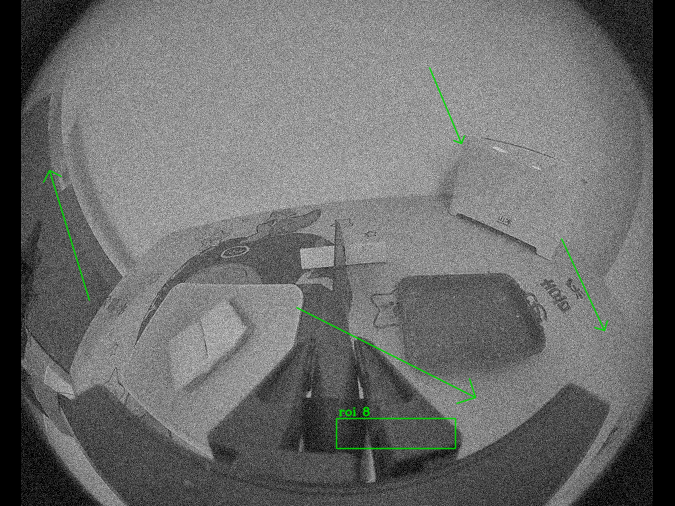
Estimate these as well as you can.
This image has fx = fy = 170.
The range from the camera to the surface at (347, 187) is 401 millimeters.
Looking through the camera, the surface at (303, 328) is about 170 millimeters away.
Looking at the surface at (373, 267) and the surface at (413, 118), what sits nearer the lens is the surface at (373, 267).
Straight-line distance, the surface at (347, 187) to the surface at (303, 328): 340 millimeters.
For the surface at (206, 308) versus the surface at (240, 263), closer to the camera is the surface at (206, 308).
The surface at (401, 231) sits 289 millimeters from the camera.
